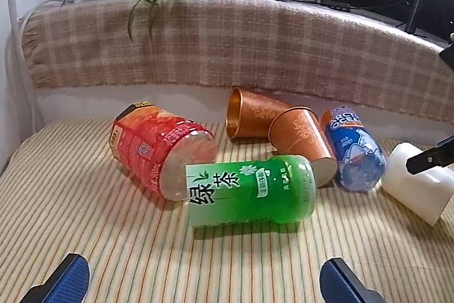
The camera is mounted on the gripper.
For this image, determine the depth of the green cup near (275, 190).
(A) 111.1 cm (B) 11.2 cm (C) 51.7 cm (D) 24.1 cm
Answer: (D)
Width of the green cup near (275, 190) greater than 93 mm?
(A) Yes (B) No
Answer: (B)
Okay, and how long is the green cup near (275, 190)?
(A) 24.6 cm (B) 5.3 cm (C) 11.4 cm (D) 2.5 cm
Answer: (C)
